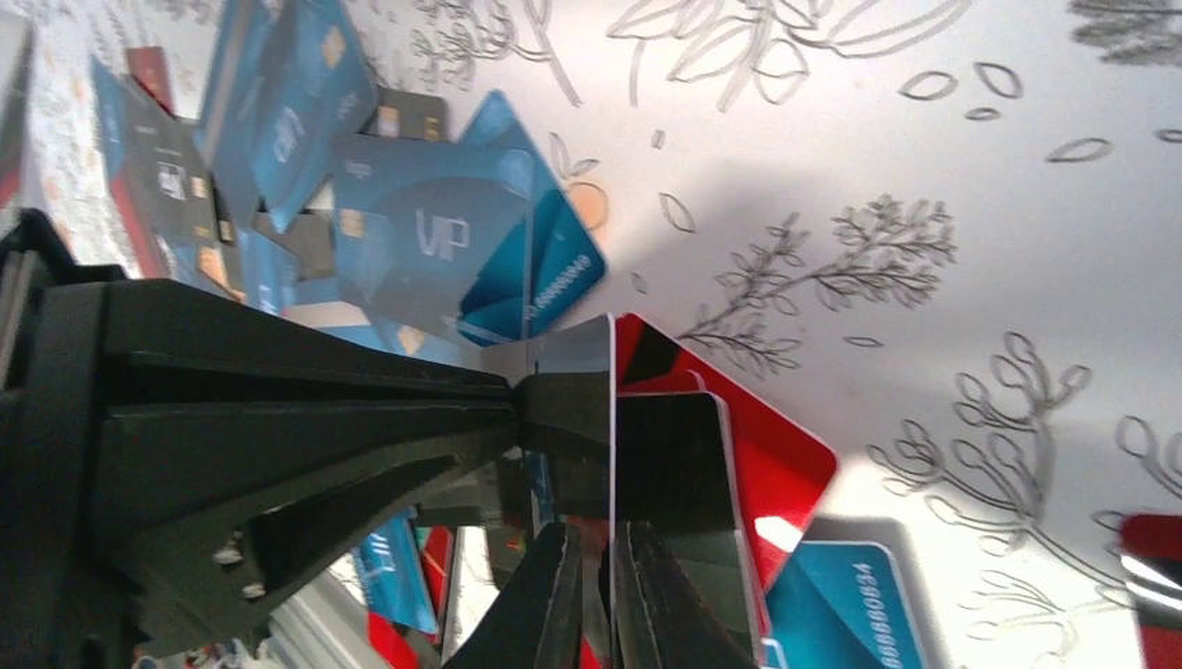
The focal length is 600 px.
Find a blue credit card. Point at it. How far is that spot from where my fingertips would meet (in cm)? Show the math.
Where the fingertips would meet: pixel (605, 552), depth ~ 9.5 cm
Blue credit card: pixel (839, 606), depth ~ 11.1 cm
Forward = object depth - fingertip depth = 11.1 - 9.5 = 1.6 cm
Right of the fingertips ~ 4.4 cm
Down from the fingertips ~ 1.6 cm
Total distance = sqrt(forward**2 + right**2 + down**2) = sqrt(1.6**2 + 4.4**2 + 1.6**2) = 4.9 cm
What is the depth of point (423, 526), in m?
0.208
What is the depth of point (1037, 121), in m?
0.080
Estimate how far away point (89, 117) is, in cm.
36.6
